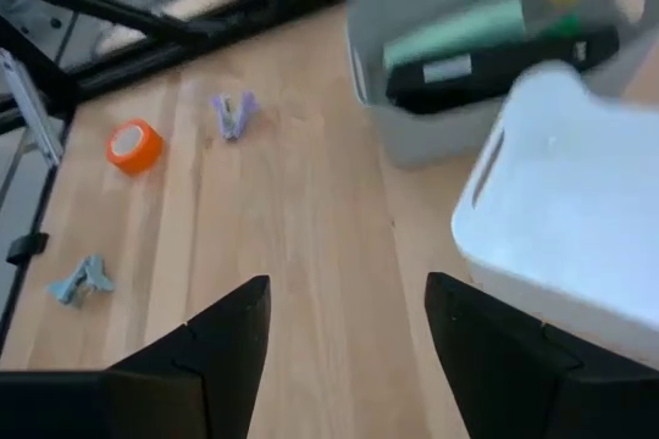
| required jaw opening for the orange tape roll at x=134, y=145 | 2.3 in |
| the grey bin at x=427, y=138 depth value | 11.8 in |
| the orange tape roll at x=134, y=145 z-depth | 17.7 in |
